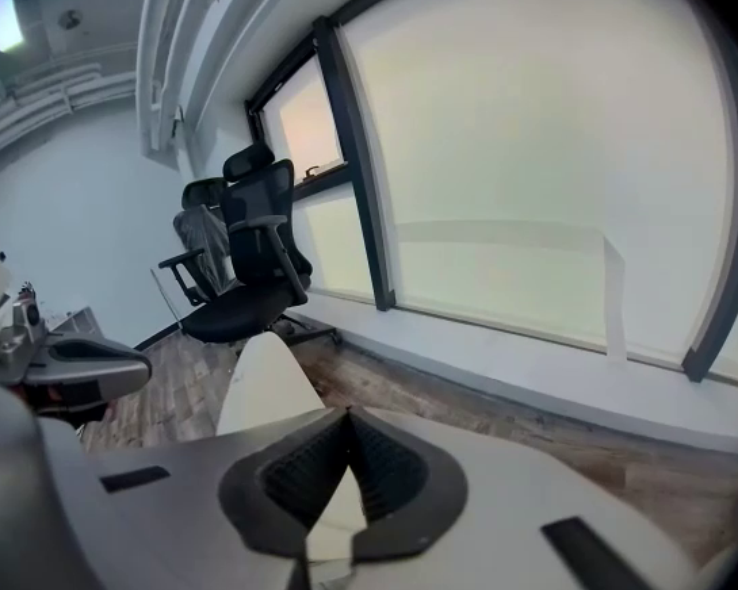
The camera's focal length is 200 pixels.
Need the closer of pixel (167, 311) and pixel (271, 165) to the camera. Reply in plain English.
I'd say pixel (271, 165).
I need to know which of pixel (512, 370) and pixel (432, 291) is farther from the camera. Reply in plain English.
Pixel (432, 291) is farther.
Note to self: check how much farther pixel (179, 268) is from the camera than pixel (532, 311). Round it. Reply in plain English.
Close to 35 inches.
